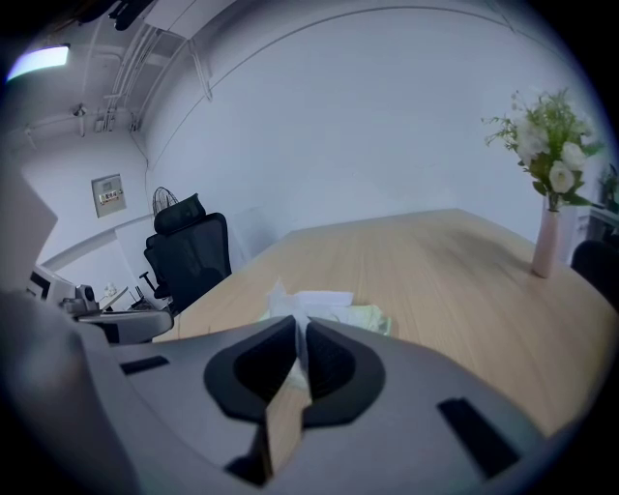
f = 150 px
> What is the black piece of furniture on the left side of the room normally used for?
It is an office chair, normally used for sitting at a desk.
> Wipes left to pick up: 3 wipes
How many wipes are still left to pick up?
3 wipes
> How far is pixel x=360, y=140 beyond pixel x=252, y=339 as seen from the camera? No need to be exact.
Pixel x=360, y=140 is farther by 556 millimeters.
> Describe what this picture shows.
A gripper reaches over a light wooden table in a white-walled room, with a vase of flowers on the right and a black mesh chair on the left.
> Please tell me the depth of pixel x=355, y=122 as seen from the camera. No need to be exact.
Maybe 597 millimeters.
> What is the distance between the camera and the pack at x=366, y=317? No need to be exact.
About 144 millimeters.
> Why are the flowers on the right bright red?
They aren't red; they're white.
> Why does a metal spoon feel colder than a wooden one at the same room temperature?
Metal conducts heat away from your hand faster than wood does.
